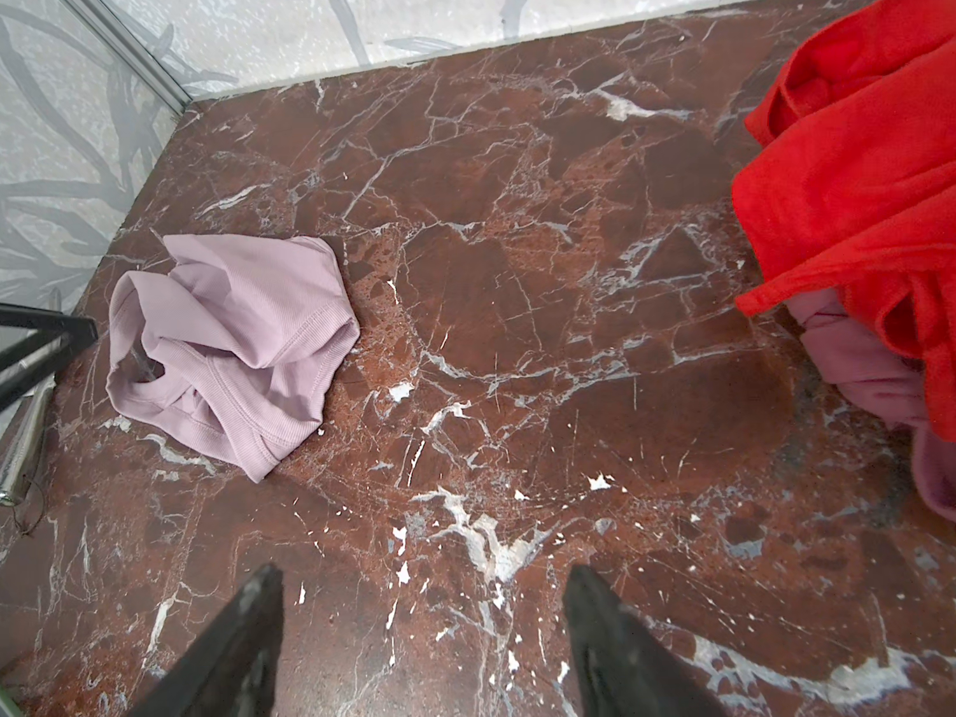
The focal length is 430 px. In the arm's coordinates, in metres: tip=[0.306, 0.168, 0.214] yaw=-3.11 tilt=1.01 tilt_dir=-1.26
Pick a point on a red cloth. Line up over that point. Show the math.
Red cloth: pixel (890, 195)
Where the gripper would land: (548, 579)
Error right in the image ≈ 0.182 m
Error up in the image ≈ 0.141 m
Image right, in the arm's axes = (cos(yaw), sin(yaw)) = (cos(-3.11), sin(-3.11)) = (-1.000, -0.032)
Image up, in the arm's axes = (-sin(yaw), cos(yaw)) = (0.032, -1.000)
Move = error right × image right + error up × image up = 0.182 × (-1.000, -0.032) + 0.141 × (0.032, -1.000) = (-0.177, -0.147) m
New position = tip + move = (0.306, 0.168) + (-0.177, -0.147) = (0.129, 0.021) m
Distance to move = √((-0.177)² + (-0.147)²) = 0.230 m
Lined up to begin with (within 0.02 m)? 0.230 ≥ 0.02, so no
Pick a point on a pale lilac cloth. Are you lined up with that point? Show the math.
Pale lilac cloth: pixel (245, 323)
Where the gripper would land: (548, 579)
Error right in the image ≈ -0.230 m
Error up in the image ≈ 0.192 m
Image right, in the arm's axes = (cos(yaw), sin(yaw)) = (cos(-3.11), sin(-3.11)) = (-1.000, -0.032)
Image up, in the arm's axes = (-sin(yaw), cos(yaw)) = (0.032, -1.000)
Move = error right × image right + error up × image up = -0.230 × (-1.000, -0.032) + 0.192 × (0.032, -1.000) = (0.236, -0.185) m
New position = tip + move = (0.306, 0.168) + (0.236, -0.185) = (0.542, -0.017) m
Distance to move = √(0.236² + (-0.185)²) = 0.300 m
Lined up (within 0.02 m)? 0.300 ≥ 0.02, so no
